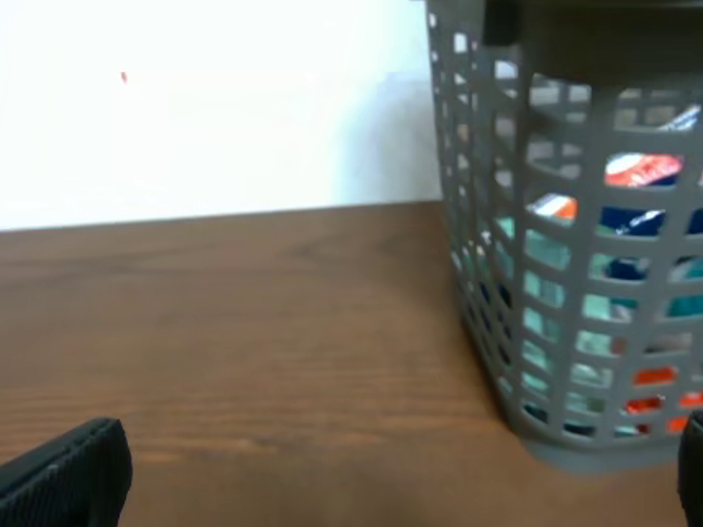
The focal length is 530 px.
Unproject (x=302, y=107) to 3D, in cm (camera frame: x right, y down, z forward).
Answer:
(-5.3, -17.2, 58.8)

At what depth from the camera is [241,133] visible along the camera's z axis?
60.1 cm

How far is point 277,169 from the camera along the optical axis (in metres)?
0.624

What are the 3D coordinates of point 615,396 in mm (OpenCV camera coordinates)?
(136, 69, 267)

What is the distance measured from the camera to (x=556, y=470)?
323 millimetres

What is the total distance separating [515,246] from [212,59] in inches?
17.16

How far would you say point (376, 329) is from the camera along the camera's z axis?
451 millimetres

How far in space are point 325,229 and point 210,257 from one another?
0.128 m

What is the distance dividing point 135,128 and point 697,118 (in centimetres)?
55.9

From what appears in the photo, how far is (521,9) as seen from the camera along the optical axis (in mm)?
178

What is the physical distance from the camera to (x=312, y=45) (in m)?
0.555

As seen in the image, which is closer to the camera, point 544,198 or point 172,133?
point 544,198

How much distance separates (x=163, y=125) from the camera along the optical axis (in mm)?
593

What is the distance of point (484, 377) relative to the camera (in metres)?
0.394

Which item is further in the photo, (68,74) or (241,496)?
(68,74)

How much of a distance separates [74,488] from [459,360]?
1.187 ft

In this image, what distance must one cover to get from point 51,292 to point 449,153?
41.4cm

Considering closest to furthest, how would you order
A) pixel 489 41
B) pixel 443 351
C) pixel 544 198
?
pixel 489 41 → pixel 544 198 → pixel 443 351

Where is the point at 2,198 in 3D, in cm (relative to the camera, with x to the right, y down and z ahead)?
(-40.1, -7.4, 63.0)

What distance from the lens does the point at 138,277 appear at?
0.543 metres

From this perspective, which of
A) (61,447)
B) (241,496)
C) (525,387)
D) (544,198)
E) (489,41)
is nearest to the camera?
(61,447)

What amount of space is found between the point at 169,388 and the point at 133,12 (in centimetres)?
37.5

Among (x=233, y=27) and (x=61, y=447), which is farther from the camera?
(x=233, y=27)
